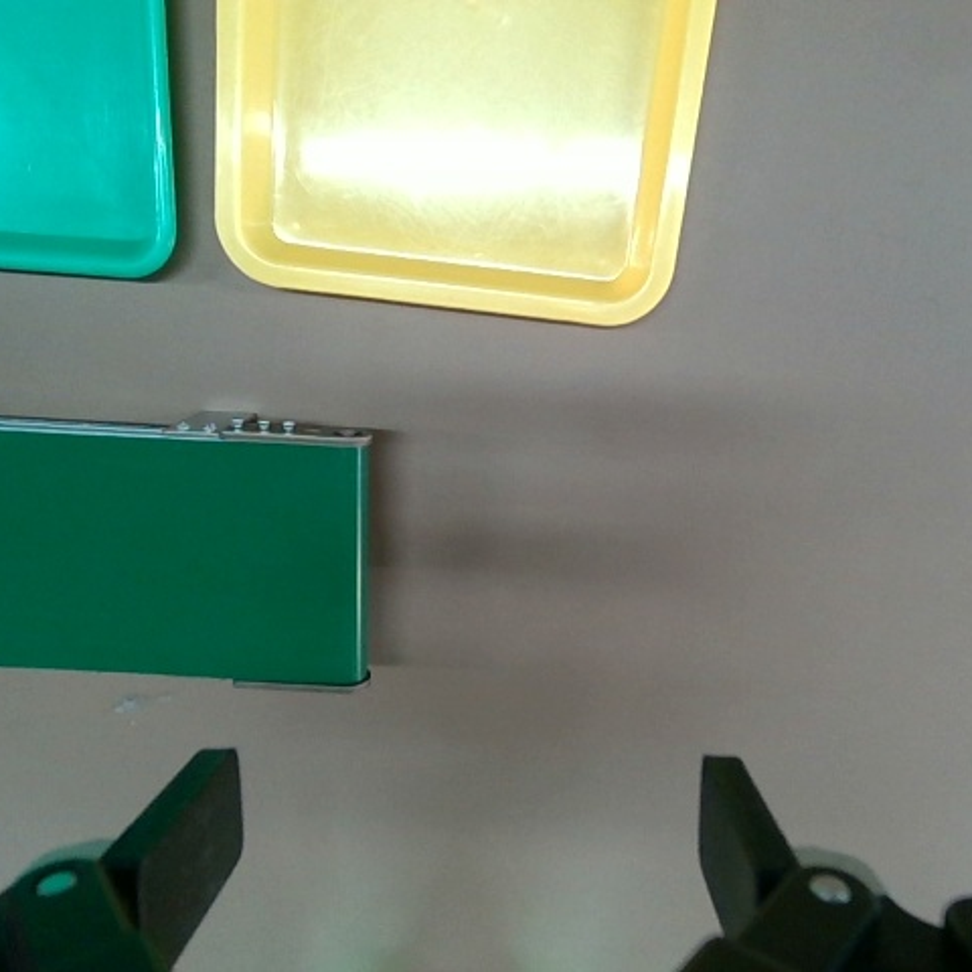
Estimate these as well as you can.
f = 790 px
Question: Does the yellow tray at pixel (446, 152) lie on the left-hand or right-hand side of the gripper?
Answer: I'd say left.

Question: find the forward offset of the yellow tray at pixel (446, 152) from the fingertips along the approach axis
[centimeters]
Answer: 32.6 centimeters along the approach axis.

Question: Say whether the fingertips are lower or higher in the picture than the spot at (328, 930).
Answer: In the picture, the fingertips appear higher than the spot at (328, 930).

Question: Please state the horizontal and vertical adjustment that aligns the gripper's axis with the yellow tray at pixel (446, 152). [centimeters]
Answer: You'd move 3.5 centimeters left and 22.3 centimeters up.

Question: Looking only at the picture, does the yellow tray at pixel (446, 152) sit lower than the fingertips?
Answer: No.

